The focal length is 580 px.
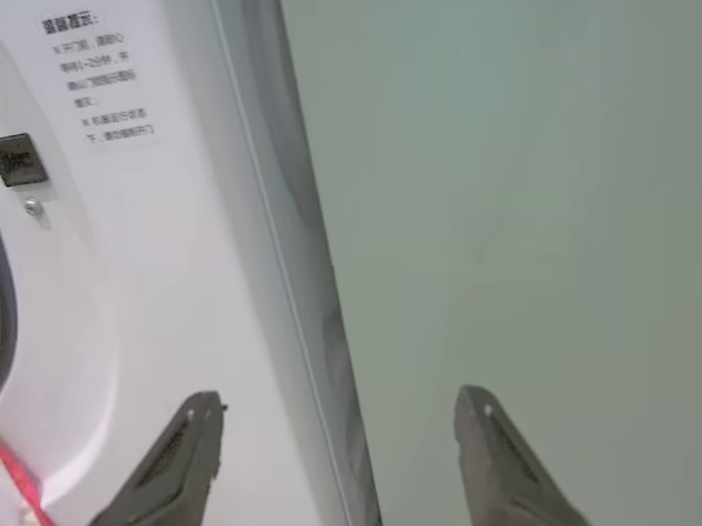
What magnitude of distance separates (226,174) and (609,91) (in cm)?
15.0

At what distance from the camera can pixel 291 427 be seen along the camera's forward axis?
12.30 inches

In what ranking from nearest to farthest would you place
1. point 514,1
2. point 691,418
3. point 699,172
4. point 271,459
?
point 514,1, point 699,172, point 691,418, point 271,459

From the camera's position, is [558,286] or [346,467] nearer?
[558,286]

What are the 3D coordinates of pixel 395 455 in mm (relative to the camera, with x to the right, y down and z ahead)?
(25, 110, 320)

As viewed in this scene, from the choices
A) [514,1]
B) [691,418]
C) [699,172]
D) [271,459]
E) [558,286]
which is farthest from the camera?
[271,459]

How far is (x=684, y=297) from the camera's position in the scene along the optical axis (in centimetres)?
25.6

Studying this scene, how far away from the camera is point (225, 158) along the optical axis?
24.1cm

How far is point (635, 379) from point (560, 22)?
171 mm

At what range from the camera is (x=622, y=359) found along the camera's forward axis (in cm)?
27.5

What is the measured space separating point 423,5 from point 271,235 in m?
0.12

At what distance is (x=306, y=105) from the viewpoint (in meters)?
0.23

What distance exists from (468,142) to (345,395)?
16.4cm

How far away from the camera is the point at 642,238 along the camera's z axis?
9.61 inches

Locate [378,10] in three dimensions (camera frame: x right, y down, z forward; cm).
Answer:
(0.9, -8.8, 21.0)

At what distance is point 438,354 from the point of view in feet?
0.93

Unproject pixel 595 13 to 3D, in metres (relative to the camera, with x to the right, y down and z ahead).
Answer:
(0.083, -0.085, 0.205)

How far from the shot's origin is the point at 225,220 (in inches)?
9.88

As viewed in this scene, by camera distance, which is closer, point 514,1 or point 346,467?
point 514,1

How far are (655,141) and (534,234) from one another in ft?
0.18

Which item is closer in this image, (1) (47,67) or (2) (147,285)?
(1) (47,67)

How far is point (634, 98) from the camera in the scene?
21.7 centimetres

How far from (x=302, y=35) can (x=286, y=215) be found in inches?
3.25
